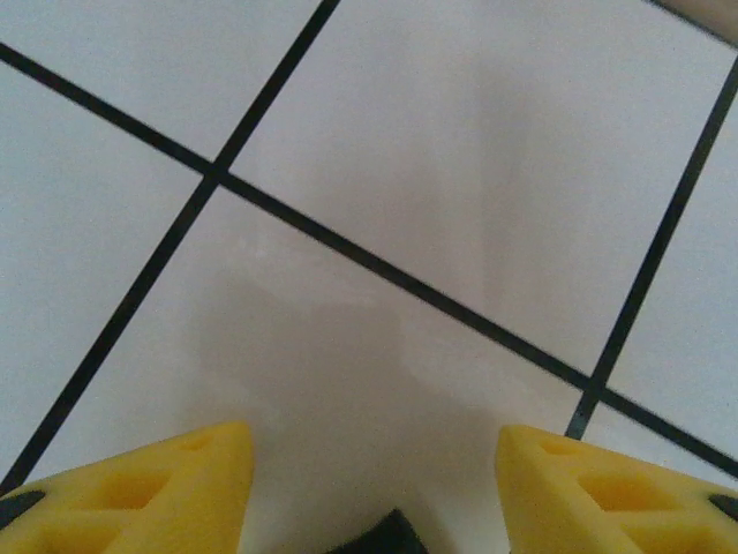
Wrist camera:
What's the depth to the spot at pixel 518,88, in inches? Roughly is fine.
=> Around 4 inches.
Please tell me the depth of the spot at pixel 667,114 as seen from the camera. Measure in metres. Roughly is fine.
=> Around 0.11 metres.
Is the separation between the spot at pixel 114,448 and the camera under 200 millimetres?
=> Yes.
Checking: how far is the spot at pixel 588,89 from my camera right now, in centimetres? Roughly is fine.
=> Around 11 centimetres.
